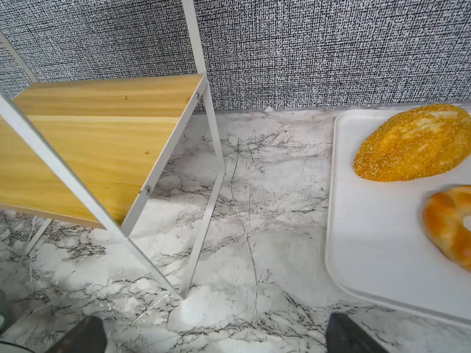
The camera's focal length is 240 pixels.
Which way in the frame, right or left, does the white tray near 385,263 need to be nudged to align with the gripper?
Left.
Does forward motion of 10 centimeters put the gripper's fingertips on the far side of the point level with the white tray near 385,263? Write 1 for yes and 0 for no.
0
